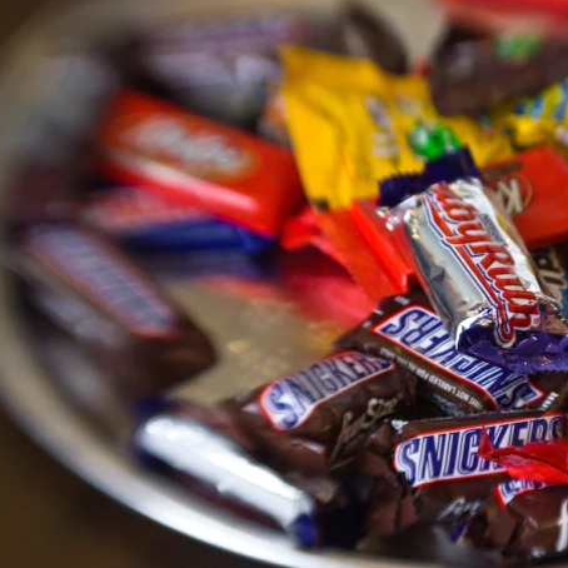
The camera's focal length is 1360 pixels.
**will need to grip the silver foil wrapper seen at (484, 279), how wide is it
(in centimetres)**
3.0

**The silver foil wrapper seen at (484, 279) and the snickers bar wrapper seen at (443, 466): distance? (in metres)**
0.053

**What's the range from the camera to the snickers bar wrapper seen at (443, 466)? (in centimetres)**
37.4

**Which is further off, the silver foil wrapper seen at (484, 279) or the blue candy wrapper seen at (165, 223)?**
blue candy wrapper

